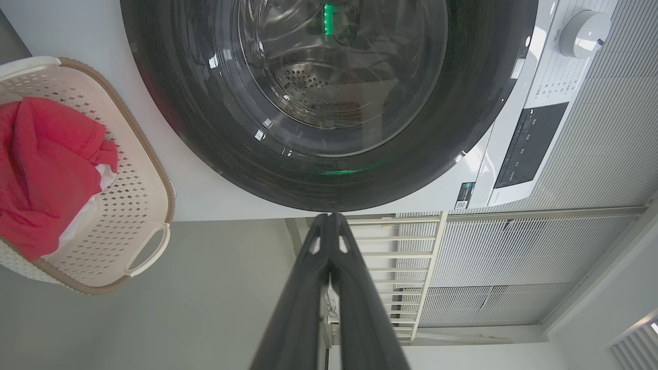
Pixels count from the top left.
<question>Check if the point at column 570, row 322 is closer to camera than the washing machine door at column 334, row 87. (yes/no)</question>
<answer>No.</answer>
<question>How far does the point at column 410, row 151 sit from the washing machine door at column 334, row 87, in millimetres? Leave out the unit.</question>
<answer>164</answer>
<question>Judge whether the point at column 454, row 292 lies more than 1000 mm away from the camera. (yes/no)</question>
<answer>Yes.</answer>
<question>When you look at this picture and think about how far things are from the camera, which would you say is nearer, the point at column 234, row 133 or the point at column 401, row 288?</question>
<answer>point at column 234, row 133</answer>
